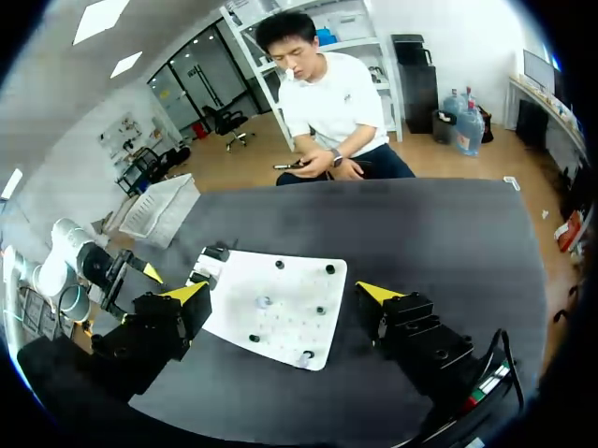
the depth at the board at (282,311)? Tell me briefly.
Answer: It's 25.7 centimeters away.
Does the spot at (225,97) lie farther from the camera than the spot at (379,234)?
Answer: yes
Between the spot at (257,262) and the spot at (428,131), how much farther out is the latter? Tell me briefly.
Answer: Roughly 123.8 centimeters farther from the camera.
